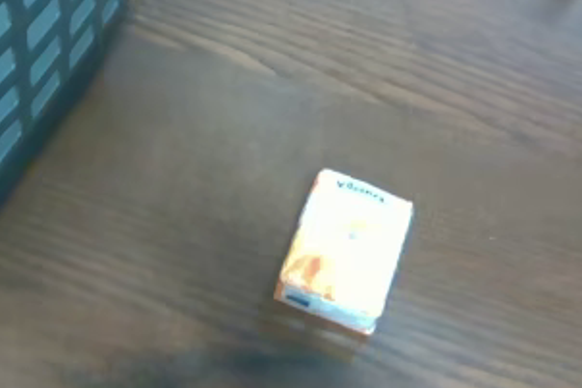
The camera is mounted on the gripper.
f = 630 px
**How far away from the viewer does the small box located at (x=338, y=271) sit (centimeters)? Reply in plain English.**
The z-distance from the camera to the small box located at (x=338, y=271) is 30.4 centimeters.

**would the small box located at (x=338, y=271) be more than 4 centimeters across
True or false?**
true

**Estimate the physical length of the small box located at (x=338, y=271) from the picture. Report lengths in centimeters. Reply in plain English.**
The longest side of the small box located at (x=338, y=271) is approximately 7.4 centimeters.

